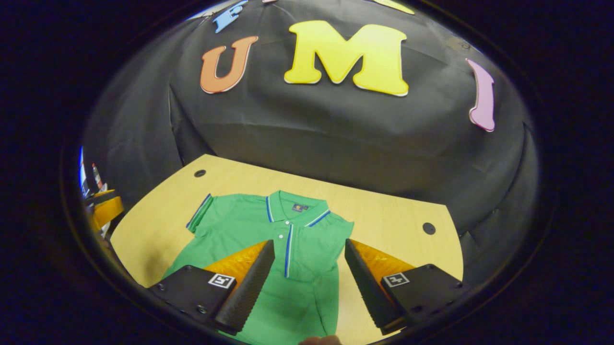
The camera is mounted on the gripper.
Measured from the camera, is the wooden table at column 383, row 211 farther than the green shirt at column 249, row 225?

Yes.

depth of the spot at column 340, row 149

Looks like 0.452 m.

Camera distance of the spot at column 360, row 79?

Roughly 0.322 m.

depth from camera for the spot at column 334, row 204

Maybe 0.439 m.

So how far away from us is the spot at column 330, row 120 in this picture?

Roughly 0.410 m from the viewpoint.

